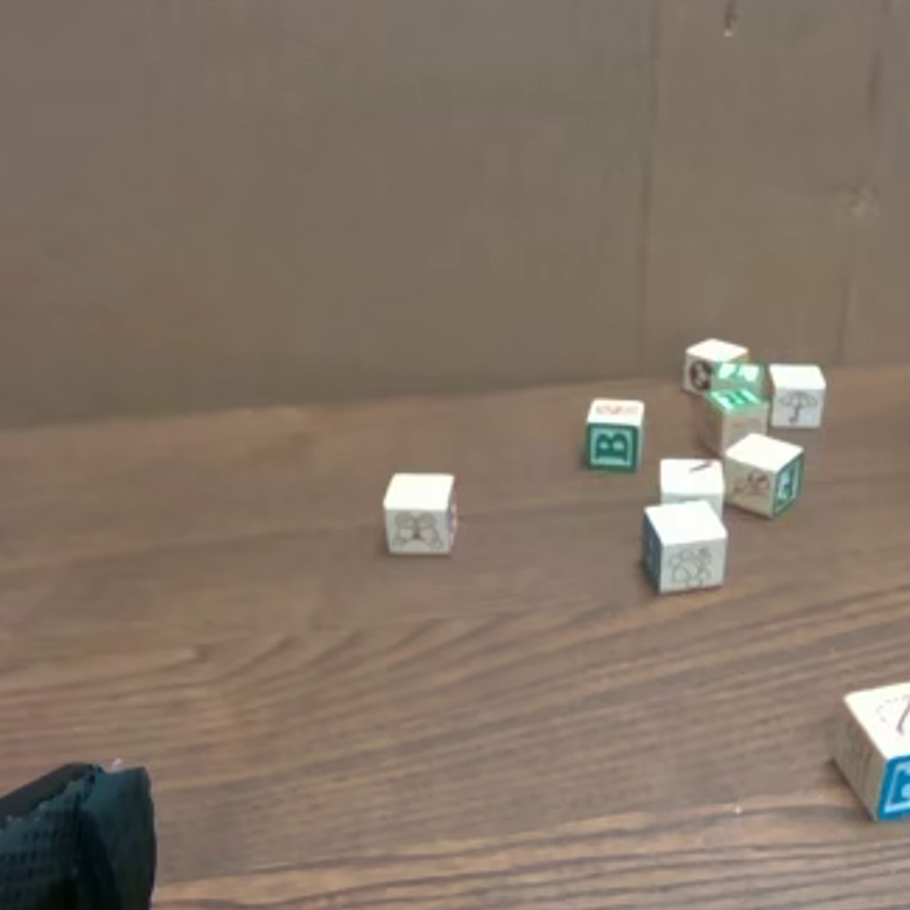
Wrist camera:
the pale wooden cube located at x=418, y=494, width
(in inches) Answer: ~1.3 inches
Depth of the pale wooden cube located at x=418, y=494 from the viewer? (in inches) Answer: ~17.4 inches
